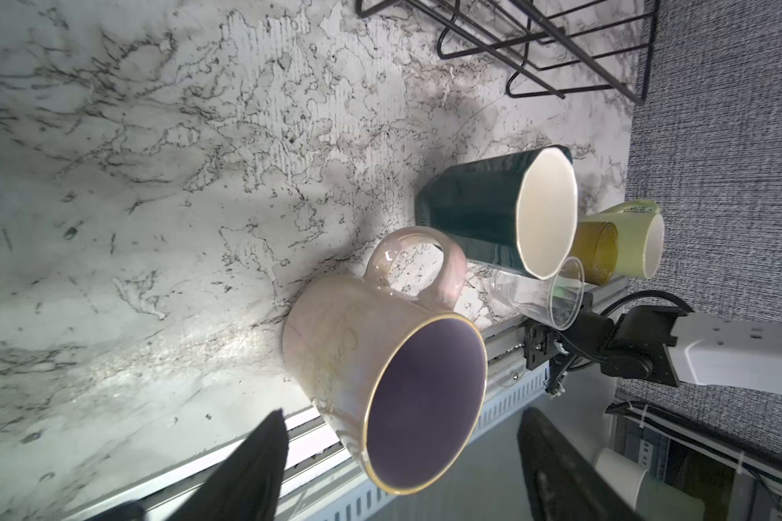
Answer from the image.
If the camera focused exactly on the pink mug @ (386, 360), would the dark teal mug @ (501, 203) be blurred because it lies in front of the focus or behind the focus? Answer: behind the focus
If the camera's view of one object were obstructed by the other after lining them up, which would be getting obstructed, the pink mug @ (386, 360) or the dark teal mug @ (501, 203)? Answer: the dark teal mug
